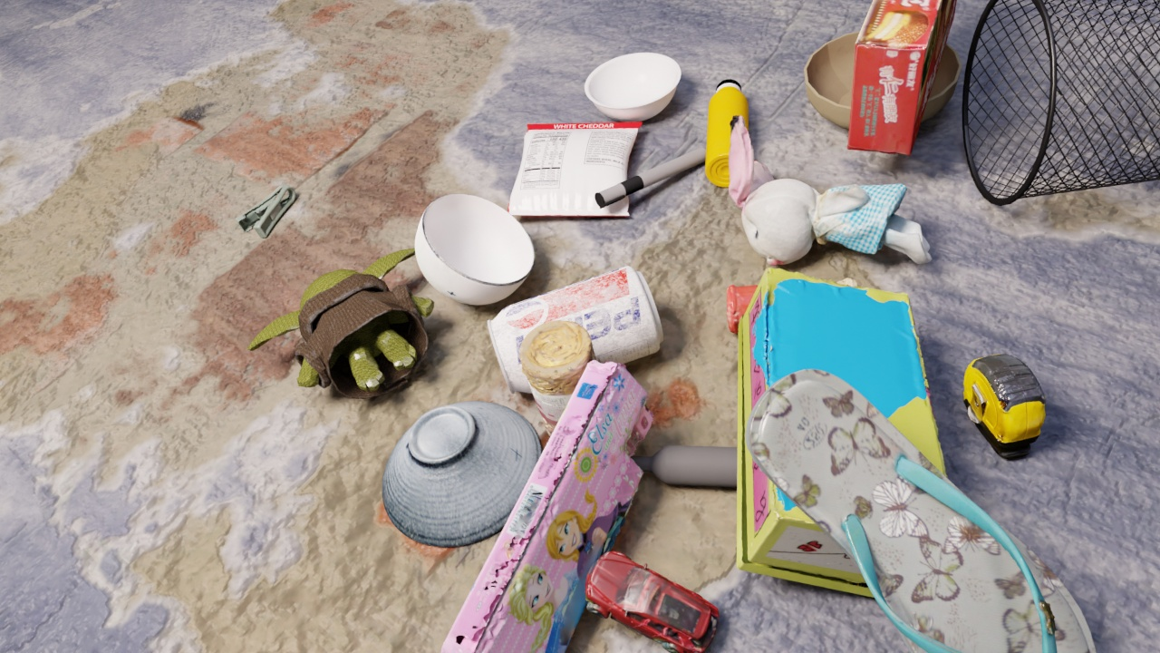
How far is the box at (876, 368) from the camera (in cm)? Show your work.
Endpoints: (845, 284), (841, 592)
Physical size ~ 21.7 cm
Apparent size = sqrt((845 - 841)**2 + (592 - 284)**2) = 308 px
Focal length ~ 830 px
Depth = focal length * physical size / apparent size = 830 * 21.7 / 308 = 58.5 cm
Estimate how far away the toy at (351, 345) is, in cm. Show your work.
Endpoints: (248, 345), (425, 347)
Physical size ~ 16.3 cm
Apparent size = sqrt((425 - 248)**2 + (347 - 345)**2) = 177 px
Depth = focal length * physical size / apparent size = 830 * 16.3 / 177 = 76.4 cm
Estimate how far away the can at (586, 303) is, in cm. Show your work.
Endpoints: (495, 355), (655, 303)
Physical size ~ 14.4 cm
Apparent size = sqrt((655 - 495)**2 + (355 - 303)**2) = 168 px
Depth = focal length * physical size / apparent size = 830 * 14.4 / 168 = 71.1 cm
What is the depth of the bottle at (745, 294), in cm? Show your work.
Endpoints: (727, 328), (853, 279)
Physical size ~ 11.4 cm
Apparent size = sqrt((853 - 727)**2 + (328 - 279)**2) = 135 px
Depth = focal length * physical size / apparent size = 830 * 11.4 / 135 = 70.1 cm
